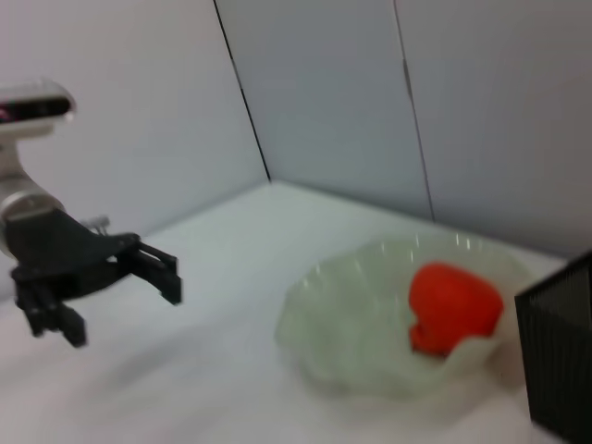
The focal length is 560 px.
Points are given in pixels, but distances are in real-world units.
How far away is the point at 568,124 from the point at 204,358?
420mm

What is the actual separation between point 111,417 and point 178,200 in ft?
1.66

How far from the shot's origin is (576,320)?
38.6cm

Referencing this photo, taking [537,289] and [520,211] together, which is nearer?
[537,289]

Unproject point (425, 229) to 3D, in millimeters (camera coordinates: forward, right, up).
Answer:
(705, 155, -8)

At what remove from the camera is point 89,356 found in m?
0.63

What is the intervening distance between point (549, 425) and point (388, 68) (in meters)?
0.45

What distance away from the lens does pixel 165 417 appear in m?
0.50

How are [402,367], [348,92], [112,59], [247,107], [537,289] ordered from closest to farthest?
[537,289] < [402,367] < [348,92] < [112,59] < [247,107]

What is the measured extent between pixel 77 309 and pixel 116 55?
0.39 m

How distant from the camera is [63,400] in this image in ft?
1.86

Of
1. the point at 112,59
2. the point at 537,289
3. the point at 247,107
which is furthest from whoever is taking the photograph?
the point at 247,107

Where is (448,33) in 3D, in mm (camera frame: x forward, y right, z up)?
(596, 154, 200)

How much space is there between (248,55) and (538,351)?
2.378 feet

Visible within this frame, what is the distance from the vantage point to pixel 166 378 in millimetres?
557

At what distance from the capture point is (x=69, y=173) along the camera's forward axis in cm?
87.3

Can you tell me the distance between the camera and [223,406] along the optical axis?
0.50 metres

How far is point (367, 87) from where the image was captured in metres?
0.73

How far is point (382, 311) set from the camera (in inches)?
21.98

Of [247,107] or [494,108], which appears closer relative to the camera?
[494,108]

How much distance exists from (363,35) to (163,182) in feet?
1.43

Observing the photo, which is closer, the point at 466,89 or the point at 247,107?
the point at 466,89

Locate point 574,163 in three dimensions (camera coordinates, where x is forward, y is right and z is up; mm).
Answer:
(544, 263, 58)
